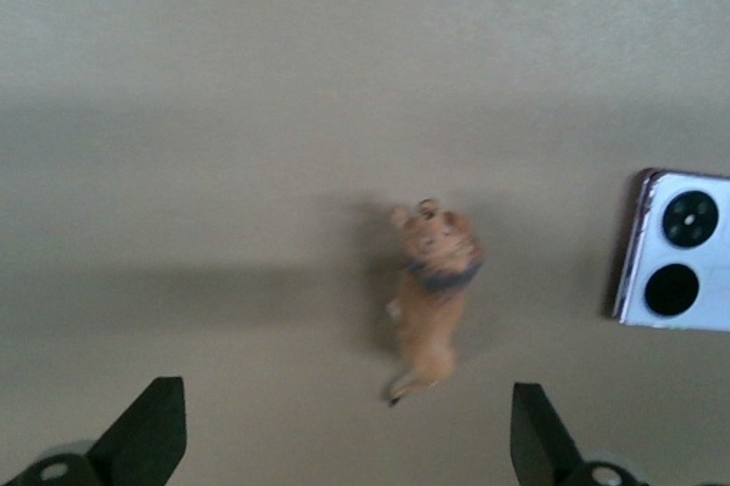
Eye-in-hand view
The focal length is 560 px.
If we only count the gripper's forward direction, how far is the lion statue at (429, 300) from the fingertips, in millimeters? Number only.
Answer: 78
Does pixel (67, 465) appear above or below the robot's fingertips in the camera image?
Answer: below
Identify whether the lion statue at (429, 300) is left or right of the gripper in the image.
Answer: right
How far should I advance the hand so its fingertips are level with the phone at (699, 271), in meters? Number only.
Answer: 0.135
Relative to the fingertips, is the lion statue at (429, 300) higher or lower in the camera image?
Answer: higher
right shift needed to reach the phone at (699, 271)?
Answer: yes
